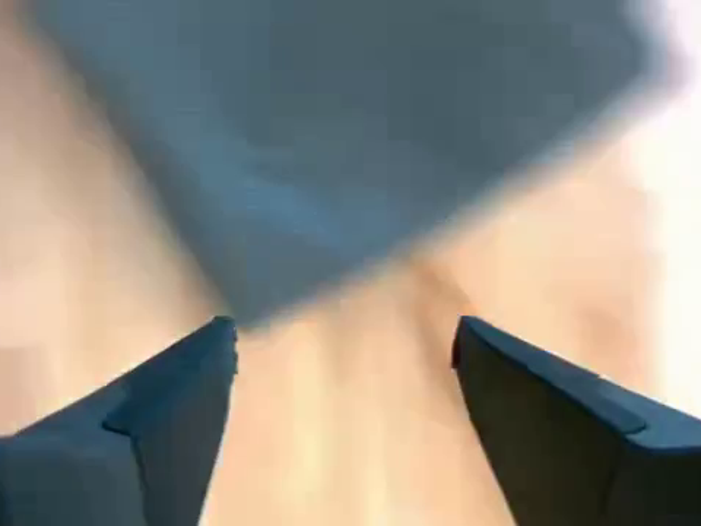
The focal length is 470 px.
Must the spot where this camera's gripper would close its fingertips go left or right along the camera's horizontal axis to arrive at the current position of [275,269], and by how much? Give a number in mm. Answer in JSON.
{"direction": "left", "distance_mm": 32}

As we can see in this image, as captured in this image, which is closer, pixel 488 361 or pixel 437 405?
pixel 488 361

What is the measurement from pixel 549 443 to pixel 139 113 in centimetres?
17.4

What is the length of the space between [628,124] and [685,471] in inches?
6.97

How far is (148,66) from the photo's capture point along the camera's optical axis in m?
0.18

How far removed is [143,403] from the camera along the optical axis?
64 mm

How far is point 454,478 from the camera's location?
0.660 ft

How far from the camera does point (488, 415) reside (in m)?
0.09

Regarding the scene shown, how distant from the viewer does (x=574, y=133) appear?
0.19 metres

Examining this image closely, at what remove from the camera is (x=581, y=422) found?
0.07 metres

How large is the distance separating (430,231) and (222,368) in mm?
119

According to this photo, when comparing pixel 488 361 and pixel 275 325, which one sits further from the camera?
pixel 275 325

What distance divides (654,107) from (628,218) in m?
0.04

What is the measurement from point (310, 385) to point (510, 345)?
0.12m

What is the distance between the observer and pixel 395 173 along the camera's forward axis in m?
0.19

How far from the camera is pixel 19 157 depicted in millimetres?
174

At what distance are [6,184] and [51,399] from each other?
8.8cm

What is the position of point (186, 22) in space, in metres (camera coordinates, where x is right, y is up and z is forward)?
(-0.063, 0.092, 0.176)

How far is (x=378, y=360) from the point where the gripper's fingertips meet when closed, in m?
0.09

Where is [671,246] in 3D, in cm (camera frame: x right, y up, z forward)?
(12.9, 0.7, 19.9)

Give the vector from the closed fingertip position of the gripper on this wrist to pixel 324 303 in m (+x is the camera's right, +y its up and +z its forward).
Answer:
(-0.013, 0.003, 0.080)

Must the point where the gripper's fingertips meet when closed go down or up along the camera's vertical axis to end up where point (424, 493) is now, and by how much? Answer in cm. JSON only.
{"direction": "down", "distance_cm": 7.8}

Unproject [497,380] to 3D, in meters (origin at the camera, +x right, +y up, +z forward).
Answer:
(0.027, -0.022, 0.089)

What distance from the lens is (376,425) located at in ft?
0.64
